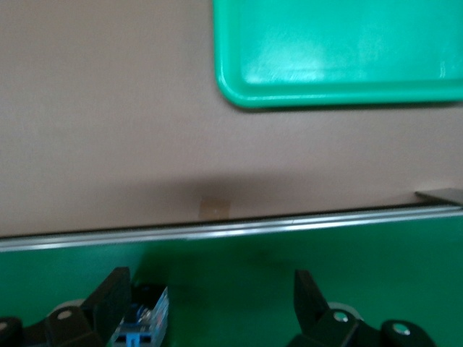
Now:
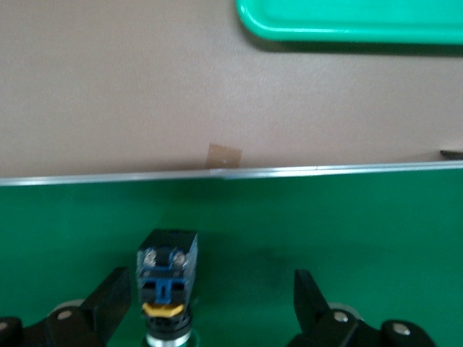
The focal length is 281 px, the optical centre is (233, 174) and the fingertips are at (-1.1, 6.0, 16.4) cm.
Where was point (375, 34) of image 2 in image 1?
[340, 97]
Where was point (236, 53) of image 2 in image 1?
[220, 116]
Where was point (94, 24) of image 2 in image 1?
[95, 98]
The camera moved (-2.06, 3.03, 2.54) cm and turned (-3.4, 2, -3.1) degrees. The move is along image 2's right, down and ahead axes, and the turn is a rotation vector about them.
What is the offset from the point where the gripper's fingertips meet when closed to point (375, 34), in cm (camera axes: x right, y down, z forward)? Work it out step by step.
Same point in image 1: (340, 97)
Lens distortion: small
Corrected for the turn = (340, 97) rotated by (3.4, -2, 3.1) degrees = (335, 86)
Disparity in y = 86 - 34 = 52 px
Pixels from centre = 86 - 174 = -88 px
Depth = (focal length × move down - pixels from centre × move ahead) / disparity = (281 × 3.03 - (-88) × 2.54) / 52 = (851.43 - (-223.52)) / 52 = 1074.95 / 52 = 20.7 cm
Right of the camera ≈ 10.6 cm
Down from the camera ≈ -10.4 cm
Offset = (right, down, depth) - fingertips = (10.6, -10.4, 20.7) - (-1.1, 6.0, 16.4) = (11.7, -16.4, 4.3) cm
Between the fingers? no
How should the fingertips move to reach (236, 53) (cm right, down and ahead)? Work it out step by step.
Same point in image 1: (220, 116)
Lens distortion: small
Corrected for the turn = (220, 116) rotated by (3.4, -2, 3.1) degrees = (214, 97)
Disparity in y = 97 - 53 = 44 px
Pixels from centre = 97 - 174 = -77 px
Depth = (focal length × move down - pixels from centre × move ahead) / disparity = (281 × 3.03 - (-77) × 2.54) / 44 = (851.43 - (-195.58)) / 44 = 1047.01 / 44 = 23.8 cm
Right of the camera = (x - centre x) × depth / focal length = (236 - 233) × 23.8 / 281 = 0.3 cm
Down from the camera = (y - centre y) × depth / focal length = (53 - 174) × 23.8 / 281 = -10.2 cm
Offset = (right, down, depth) - fingertips = (0.3, -10.2, 23.8) - (-1.1, 6.0, 16.4) = (1.4, -16.2, 7.4) cm
Between the fingers? no
